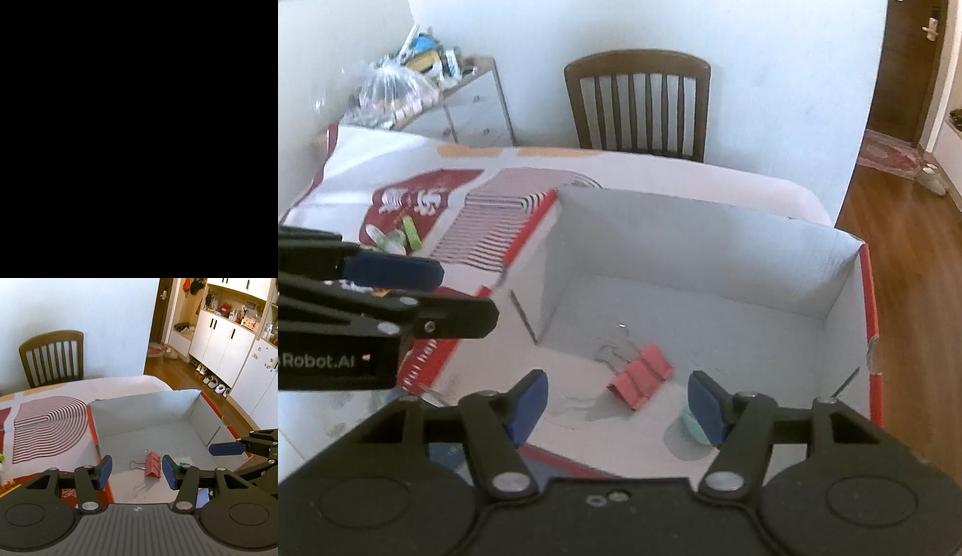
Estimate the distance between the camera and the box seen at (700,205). ~29.2 centimeters.
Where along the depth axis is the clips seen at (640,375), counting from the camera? ~28.9 centimeters.
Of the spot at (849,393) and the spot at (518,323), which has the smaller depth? The spot at (849,393).
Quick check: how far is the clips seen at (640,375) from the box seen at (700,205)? ~14.8 centimeters.
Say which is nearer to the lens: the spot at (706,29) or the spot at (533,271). The spot at (533,271).
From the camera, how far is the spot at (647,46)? ~96.1 centimeters.
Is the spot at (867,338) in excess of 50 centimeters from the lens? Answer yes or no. No.
